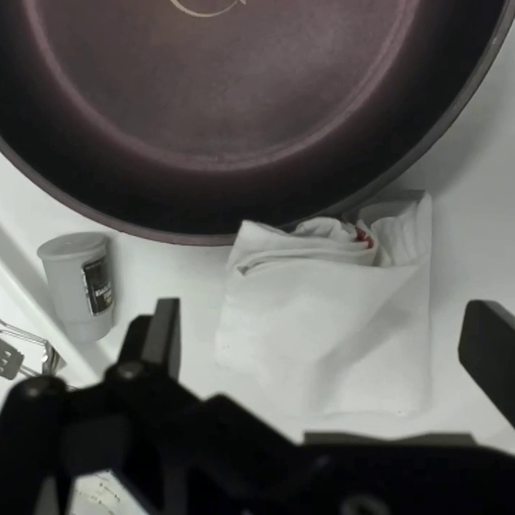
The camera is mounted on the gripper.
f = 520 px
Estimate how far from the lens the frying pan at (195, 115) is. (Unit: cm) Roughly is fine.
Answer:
approx. 33 centimeters
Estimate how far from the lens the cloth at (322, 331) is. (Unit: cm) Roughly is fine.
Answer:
approx. 29 centimeters
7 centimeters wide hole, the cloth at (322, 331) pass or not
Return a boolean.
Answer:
false
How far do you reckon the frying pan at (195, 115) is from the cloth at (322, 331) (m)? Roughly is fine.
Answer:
approx. 0.16 meters
